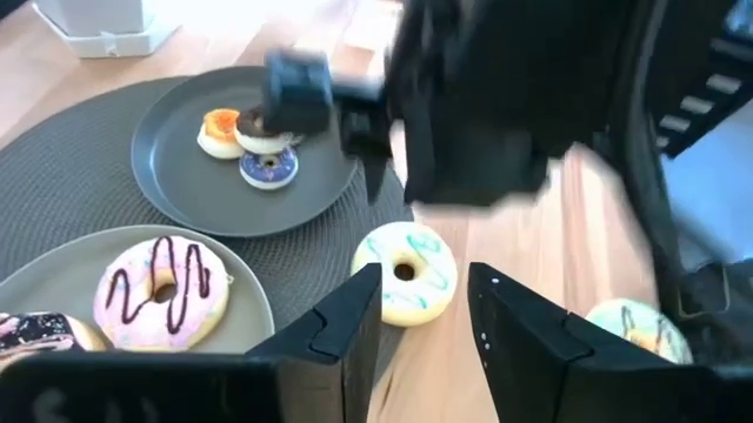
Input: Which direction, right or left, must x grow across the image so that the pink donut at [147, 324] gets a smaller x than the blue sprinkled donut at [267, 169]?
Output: right
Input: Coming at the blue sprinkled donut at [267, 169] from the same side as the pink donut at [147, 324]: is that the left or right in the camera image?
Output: left
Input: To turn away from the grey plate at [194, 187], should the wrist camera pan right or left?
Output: right
